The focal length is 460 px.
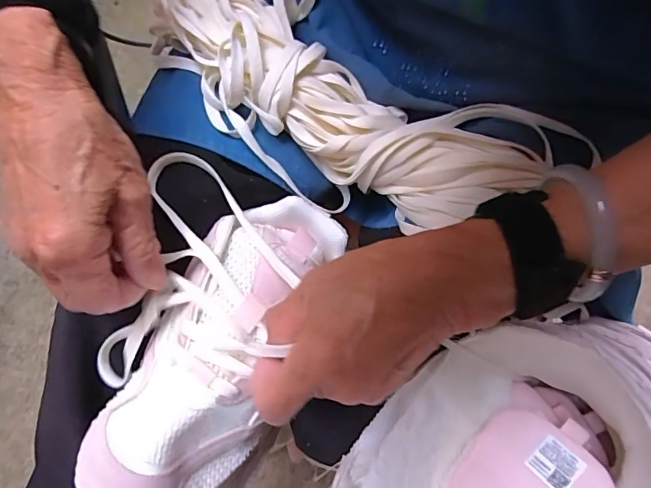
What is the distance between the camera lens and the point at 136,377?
29.2 cm

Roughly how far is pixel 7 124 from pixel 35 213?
0.041m

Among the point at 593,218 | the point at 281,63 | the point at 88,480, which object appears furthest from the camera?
the point at 281,63

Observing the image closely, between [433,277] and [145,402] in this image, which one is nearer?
[433,277]

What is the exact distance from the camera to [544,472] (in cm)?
26.2

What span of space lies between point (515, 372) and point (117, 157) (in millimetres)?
281

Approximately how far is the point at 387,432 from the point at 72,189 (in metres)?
0.215

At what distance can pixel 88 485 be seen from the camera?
234 millimetres

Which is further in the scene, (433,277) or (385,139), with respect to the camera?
(385,139)

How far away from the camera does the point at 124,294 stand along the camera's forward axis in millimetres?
245

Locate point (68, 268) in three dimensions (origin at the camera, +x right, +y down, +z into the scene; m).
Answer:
(-0.120, 0.012, 0.213)

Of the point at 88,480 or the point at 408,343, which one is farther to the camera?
the point at 88,480

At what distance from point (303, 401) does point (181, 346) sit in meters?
0.093

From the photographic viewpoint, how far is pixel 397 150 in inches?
12.44

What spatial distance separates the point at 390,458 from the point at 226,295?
0.138m

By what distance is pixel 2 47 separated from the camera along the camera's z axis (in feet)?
0.671

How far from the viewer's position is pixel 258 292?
272 mm

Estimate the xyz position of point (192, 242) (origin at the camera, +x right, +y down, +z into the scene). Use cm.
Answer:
(-7.9, 0.0, 27.2)

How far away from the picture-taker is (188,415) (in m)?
0.241

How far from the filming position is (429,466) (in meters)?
0.271

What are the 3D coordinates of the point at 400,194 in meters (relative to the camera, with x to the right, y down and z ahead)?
(0.054, -0.035, 0.332)

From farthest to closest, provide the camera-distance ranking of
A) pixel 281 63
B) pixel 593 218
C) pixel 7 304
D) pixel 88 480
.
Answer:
pixel 7 304 > pixel 281 63 > pixel 88 480 > pixel 593 218

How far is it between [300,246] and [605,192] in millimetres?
170
